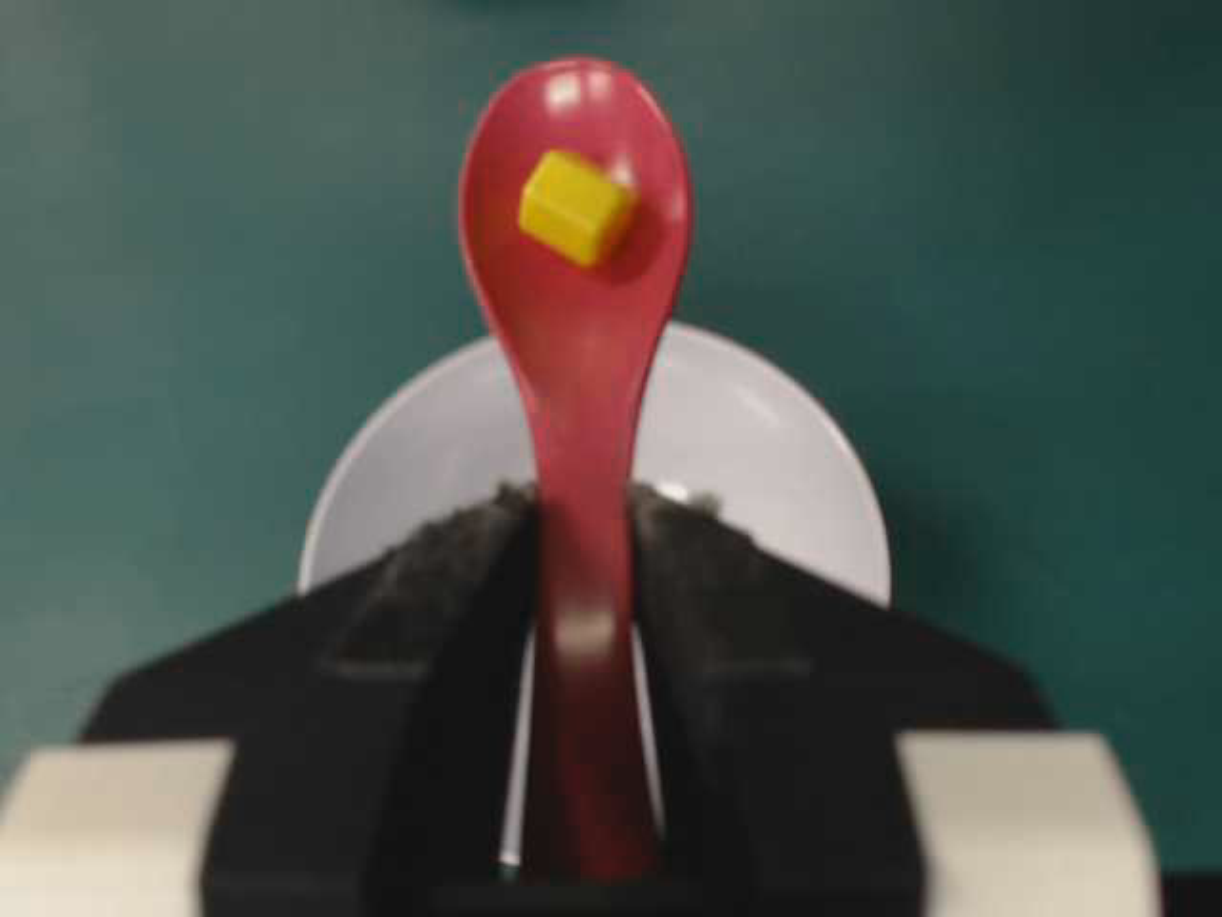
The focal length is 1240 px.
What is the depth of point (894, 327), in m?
0.424
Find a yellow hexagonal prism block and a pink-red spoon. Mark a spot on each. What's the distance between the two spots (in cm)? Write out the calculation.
Yellow hexagonal prism block: at (575, 207), depth ≈ 16.7 cm
Pink-red spoon: at (585, 402), depth ≈ 15.8 cm
Offset in the image plane ≈ 2.7 cm
Depth offset = 16.7 - 15.8 = 0.9 cm
Straight-line distance = √(offset in the image plane² + depth offset²) = √(2.7² + 0.9²) = 2.8 cm
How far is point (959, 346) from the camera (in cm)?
41.8
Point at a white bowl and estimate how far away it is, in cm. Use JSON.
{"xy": [764, 459], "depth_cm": 35.1}
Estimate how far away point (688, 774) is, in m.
0.104
